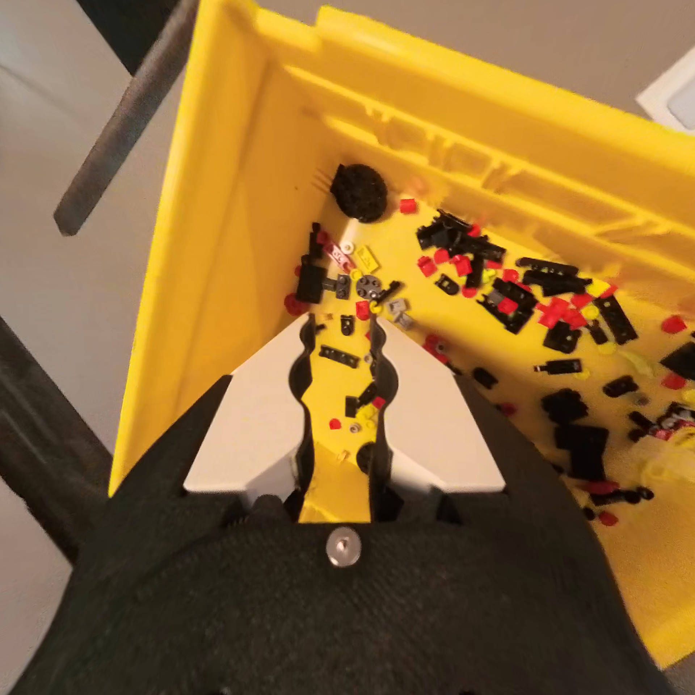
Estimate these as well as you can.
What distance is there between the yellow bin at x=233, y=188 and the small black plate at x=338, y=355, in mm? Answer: 116 mm
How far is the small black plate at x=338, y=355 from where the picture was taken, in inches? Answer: 7.9 in
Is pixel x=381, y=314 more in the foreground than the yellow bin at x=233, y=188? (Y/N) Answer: N
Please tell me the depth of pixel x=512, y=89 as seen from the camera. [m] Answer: 0.069 m
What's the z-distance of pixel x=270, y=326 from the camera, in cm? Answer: 20.3 cm
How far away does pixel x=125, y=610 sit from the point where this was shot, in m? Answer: 0.043 m
